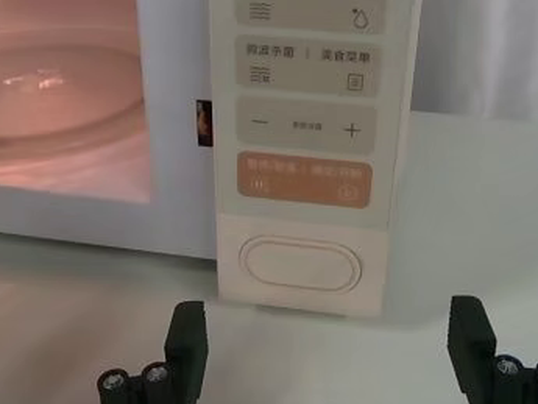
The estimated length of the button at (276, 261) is 57 millimeters.
